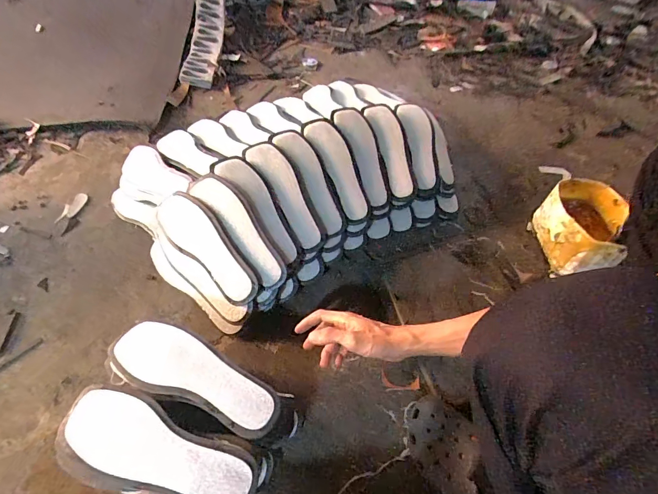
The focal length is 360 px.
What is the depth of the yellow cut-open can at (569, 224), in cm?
80.2
